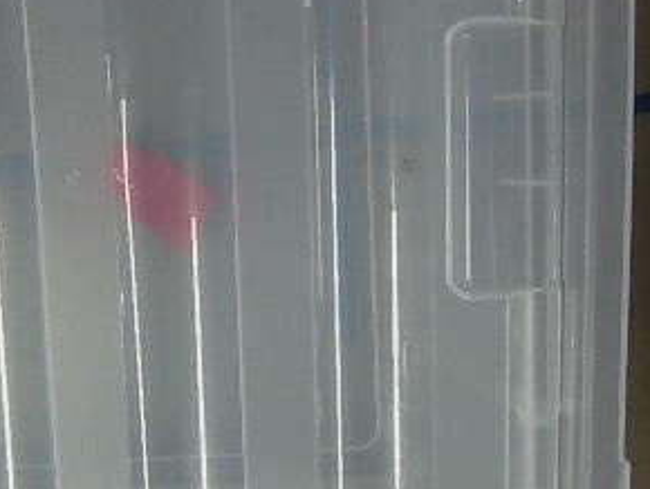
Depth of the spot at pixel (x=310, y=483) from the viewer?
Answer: 33.2 cm
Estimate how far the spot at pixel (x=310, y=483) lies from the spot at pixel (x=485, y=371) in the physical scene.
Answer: 6.7 cm
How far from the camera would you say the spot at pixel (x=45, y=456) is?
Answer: 32.4 cm
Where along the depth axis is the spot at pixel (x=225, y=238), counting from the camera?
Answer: 32.0 cm
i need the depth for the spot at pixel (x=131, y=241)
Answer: 31.8 cm
